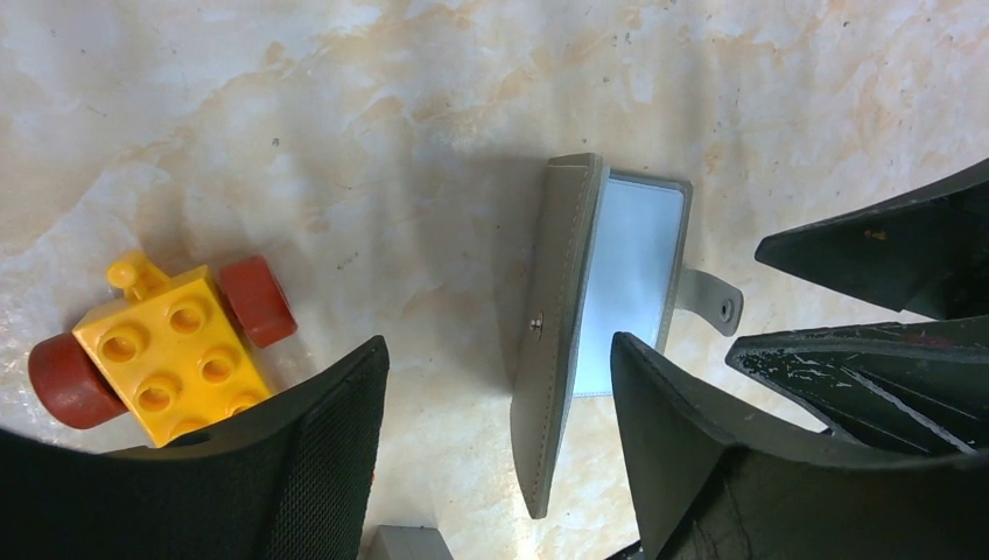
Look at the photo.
**How long is the red wheel @ (74, 391) in reality?
a. 1.3 cm
b. 2.5 cm**
b

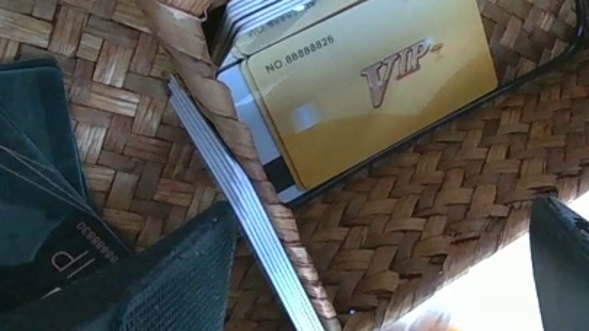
**How long is the gold credit card @ (374, 73) in reality?
a. 4.8 cm
b. 8.8 cm
c. 16.3 cm**
b

